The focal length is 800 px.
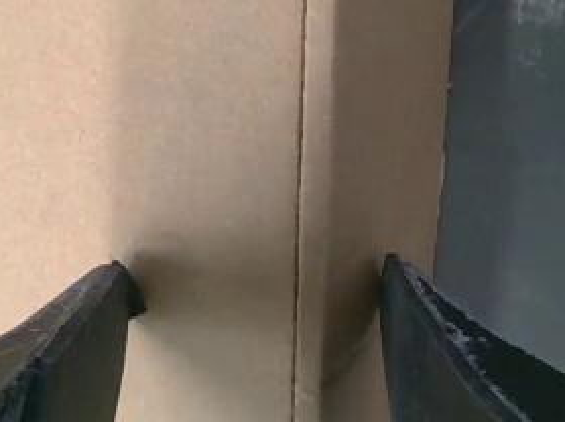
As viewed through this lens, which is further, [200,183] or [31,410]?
[200,183]

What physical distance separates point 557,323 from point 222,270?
0.08 m

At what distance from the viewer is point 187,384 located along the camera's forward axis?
14.8cm

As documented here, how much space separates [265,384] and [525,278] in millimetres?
67

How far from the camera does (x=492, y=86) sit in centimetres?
16.6

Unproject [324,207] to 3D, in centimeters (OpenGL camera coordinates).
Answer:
(0.7, 0.1, -12.7)

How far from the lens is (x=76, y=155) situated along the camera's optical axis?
0.487 ft

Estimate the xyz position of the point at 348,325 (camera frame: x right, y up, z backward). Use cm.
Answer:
(1.2, -2.0, -14.1)

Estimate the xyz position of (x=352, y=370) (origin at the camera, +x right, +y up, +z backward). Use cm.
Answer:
(1.3, -2.9, -14.6)

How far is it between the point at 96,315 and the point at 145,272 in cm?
2.8

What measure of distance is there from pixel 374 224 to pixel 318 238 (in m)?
0.02

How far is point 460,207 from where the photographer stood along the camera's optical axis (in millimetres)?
177

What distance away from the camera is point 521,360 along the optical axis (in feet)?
0.33

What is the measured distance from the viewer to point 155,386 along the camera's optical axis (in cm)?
15.2

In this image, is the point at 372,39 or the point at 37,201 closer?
the point at 372,39

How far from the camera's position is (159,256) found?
0.474 feet

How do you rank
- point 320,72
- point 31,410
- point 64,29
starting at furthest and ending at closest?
point 64,29
point 320,72
point 31,410

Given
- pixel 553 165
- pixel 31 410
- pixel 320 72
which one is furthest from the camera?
pixel 553 165

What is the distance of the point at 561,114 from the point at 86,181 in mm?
96

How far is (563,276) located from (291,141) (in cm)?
7.7

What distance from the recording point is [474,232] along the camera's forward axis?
0.18m

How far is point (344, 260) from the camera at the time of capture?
0.14 metres

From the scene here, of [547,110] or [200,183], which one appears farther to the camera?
[547,110]
